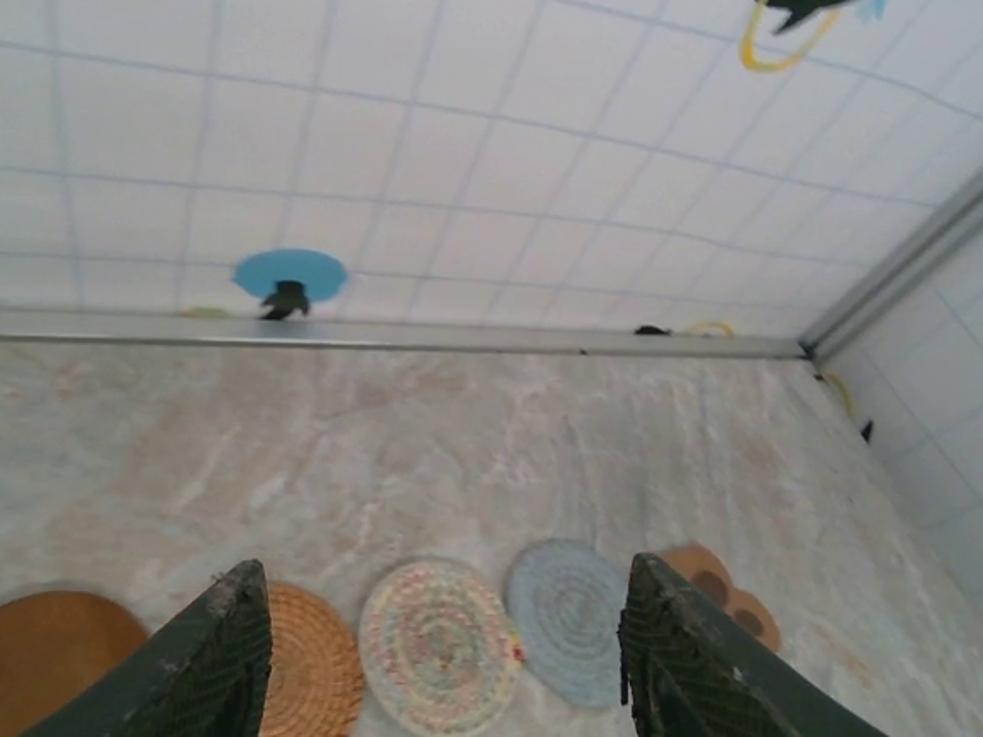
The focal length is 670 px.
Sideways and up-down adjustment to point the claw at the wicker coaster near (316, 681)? Left by 2.8 inches, down by 10.2 inches
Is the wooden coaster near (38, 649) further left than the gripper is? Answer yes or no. Yes
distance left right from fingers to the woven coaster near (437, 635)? Left by 0.1 inches
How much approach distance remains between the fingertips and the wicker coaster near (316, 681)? ~7.0 inches
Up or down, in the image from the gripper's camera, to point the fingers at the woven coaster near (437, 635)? Down
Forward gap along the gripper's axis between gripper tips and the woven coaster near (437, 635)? ~8.5 inches
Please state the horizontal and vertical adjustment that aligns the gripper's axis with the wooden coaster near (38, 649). Left by 8.1 inches, down by 8.3 inches
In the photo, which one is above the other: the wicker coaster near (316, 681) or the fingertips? The fingertips
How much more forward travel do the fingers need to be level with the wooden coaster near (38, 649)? ~6.3 inches
